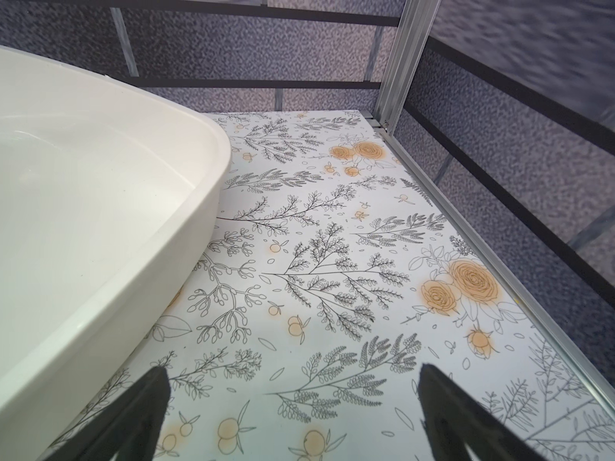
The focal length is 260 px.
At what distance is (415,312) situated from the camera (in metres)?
0.204

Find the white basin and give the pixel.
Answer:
(164, 223)

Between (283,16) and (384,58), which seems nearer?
(283,16)

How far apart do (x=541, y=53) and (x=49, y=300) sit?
18.19 inches

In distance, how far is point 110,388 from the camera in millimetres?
138

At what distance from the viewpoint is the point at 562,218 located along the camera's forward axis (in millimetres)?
267

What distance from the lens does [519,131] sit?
0.980 feet

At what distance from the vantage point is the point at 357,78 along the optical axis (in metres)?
0.459

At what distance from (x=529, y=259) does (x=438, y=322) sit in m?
0.168

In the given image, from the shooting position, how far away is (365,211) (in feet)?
0.894

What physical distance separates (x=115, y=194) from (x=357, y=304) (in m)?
0.224

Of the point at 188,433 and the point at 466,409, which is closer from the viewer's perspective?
the point at 466,409

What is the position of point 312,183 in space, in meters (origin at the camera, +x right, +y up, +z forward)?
(0.005, 0.049, 0.292)

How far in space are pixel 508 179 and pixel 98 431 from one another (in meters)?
0.390

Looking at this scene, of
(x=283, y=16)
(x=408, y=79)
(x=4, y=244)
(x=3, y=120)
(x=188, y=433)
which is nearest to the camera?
(x=188, y=433)

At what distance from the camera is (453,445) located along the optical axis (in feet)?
0.272

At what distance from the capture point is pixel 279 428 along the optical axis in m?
0.141

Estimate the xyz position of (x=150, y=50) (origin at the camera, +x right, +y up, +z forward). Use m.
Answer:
(-0.220, 0.234, 0.346)
